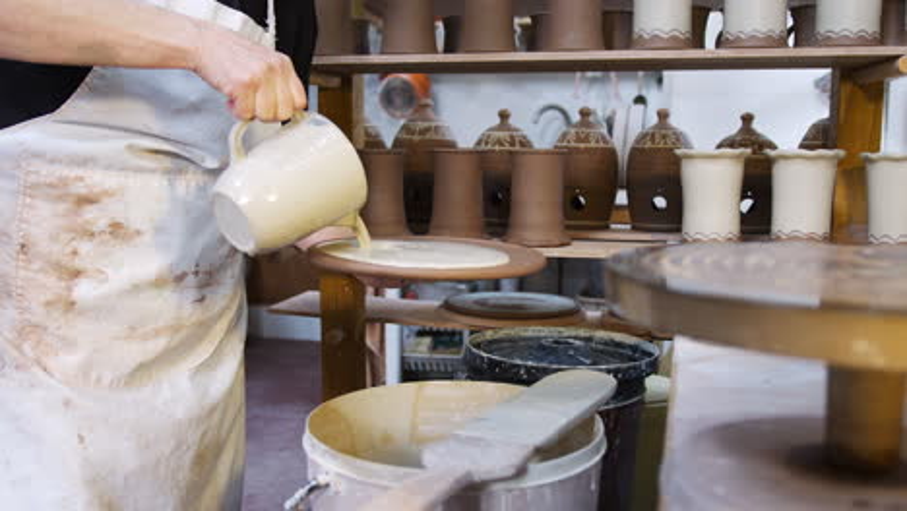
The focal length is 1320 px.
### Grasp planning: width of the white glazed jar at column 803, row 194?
About 0.09 m.

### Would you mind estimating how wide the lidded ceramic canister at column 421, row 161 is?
About 0.10 m.

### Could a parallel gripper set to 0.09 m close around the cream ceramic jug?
No.

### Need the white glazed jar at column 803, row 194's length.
About 0.13 m.

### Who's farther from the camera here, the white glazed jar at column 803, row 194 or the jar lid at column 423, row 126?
The jar lid.

